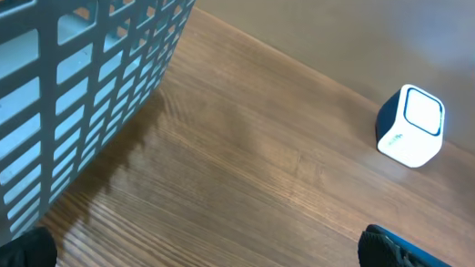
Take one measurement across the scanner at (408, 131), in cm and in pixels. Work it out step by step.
True span ≈ 13.7 cm
Opposite edges: (394, 159), (429, 94)
Span in pixels = √((429 - 394)² + (159 - 94)²) = 74 px
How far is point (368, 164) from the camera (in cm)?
49.0
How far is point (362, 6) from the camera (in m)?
0.540
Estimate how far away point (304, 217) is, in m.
0.374
